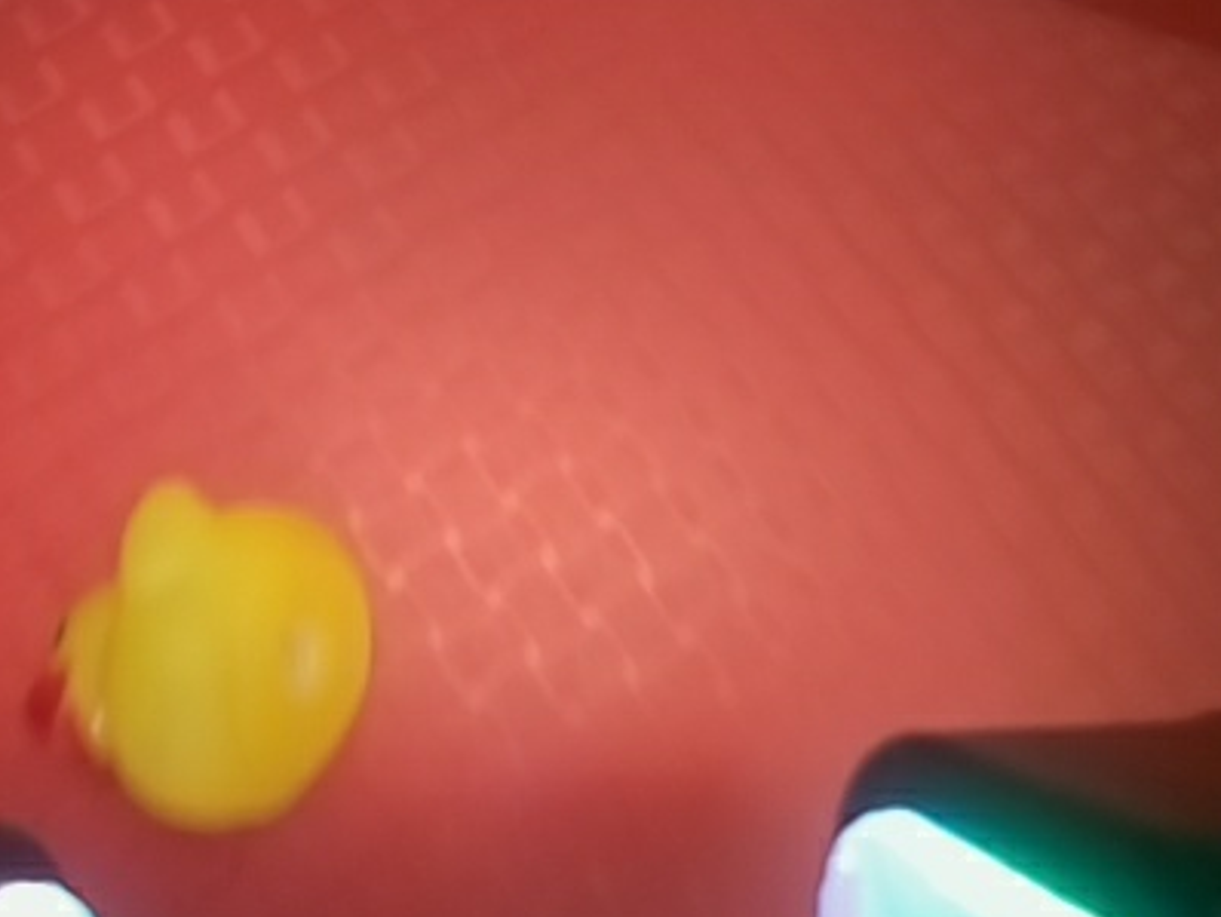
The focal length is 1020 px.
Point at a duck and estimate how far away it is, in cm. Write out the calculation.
Location: (225, 663)
Opposite edges: (132, 798), (306, 516)
Apparent size = √((306 − 132)² + (798 − 516)²) = 331 px
Real size ≈ 3.1 cm
Distance from the camera = focal length × real size ÷ apparent size = 1020 × 3.1 ÷ 331 = 9.6 cm
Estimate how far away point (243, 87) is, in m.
0.126
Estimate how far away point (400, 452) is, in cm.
12.0
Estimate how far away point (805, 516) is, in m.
0.124
